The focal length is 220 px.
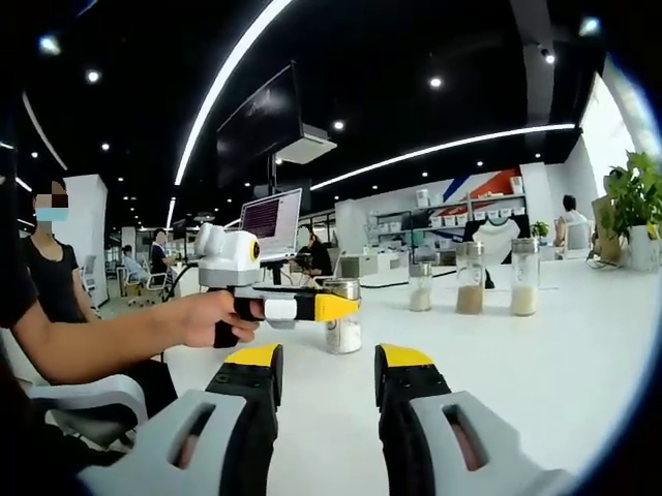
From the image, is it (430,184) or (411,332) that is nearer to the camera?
(411,332)

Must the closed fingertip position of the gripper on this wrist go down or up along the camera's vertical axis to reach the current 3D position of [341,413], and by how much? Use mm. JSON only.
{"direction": "down", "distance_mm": 68}

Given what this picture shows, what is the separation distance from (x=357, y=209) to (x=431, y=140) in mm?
2893

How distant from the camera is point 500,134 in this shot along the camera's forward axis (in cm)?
240.3

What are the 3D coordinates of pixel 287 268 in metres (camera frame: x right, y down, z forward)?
(-0.472, 0.229, 2.436)

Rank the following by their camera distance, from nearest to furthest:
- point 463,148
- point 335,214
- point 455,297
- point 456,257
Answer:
point 456,257 → point 455,297 → point 463,148 → point 335,214

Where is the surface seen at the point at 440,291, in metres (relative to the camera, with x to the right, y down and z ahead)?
(0.285, 0.113, 0.502)

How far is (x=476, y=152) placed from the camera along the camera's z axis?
12.482 ft

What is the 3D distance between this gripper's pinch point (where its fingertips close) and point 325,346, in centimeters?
15.2

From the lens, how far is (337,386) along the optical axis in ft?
0.548

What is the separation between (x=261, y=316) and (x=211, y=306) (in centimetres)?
5.6

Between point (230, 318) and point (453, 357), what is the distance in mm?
250

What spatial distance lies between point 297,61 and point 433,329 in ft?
9.159

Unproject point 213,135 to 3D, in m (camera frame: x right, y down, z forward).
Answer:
(-1.988, -1.936, 3.032)

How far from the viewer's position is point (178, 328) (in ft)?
0.582

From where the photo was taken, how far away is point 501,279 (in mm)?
510

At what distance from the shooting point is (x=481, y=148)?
357.7 cm

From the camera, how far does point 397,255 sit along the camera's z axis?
3921mm

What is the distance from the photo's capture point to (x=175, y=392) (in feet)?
0.428

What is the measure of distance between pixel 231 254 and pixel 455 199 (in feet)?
18.283

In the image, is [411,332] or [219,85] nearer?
[411,332]

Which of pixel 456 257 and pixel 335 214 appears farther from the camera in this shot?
pixel 335 214

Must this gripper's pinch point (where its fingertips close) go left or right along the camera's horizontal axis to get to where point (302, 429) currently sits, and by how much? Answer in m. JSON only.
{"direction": "left", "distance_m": 0.029}

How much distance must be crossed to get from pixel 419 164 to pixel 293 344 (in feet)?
18.327

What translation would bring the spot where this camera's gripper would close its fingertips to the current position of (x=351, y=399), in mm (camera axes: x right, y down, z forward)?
(7, 68, 19)

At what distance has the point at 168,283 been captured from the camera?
105.25 inches

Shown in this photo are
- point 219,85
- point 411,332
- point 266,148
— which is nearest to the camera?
point 411,332
